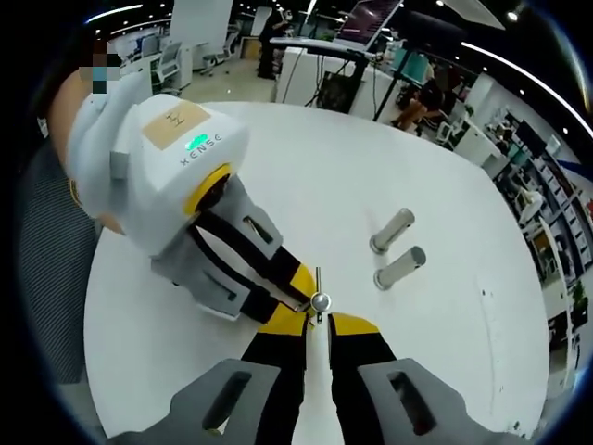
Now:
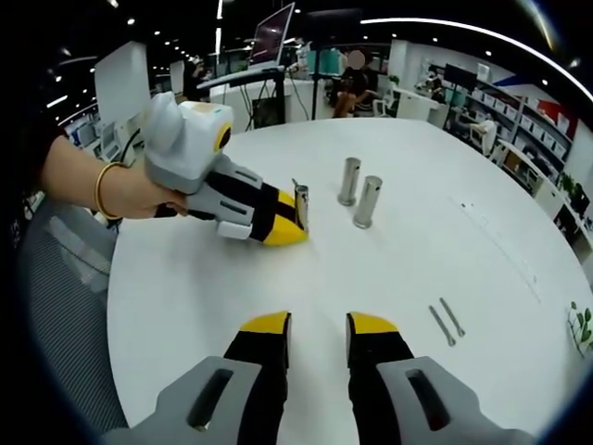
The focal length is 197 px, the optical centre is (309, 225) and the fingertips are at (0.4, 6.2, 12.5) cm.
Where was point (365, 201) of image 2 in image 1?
[397, 269]
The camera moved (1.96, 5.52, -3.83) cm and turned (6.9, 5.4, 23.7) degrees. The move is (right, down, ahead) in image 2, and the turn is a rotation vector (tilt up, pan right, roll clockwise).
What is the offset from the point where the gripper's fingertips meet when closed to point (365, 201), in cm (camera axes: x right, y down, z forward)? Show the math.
Same point in image 1: (397, 269)
Lens distortion: small
Corrected for the turn = (397, 269) rotated by (-6.9, -5.4, -23.7) degrees = (392, 256)
Parallax in y = 256 - 201 = 55 px
Pixels from centre = 256 - 225 = 31 px
Depth = (focal length * move down - pixels from centre * move ahead) / parallax = (197 * 5.52 - 31 * (-3.83)) / 55 = (1087.44 - (-118.73)) / 55 = 1206.17 / 55 = 21.9 cm
Right of the camera: about 6.5 cm
Down from the camera: about -2.8 cm
From the fingertips = (right, down, depth) - fingertips = (6.5, -2.8, 21.9) - (0.4, 6.2, 12.5) = (6.1, -9.0, 9.4) cm
Between the fingers? no
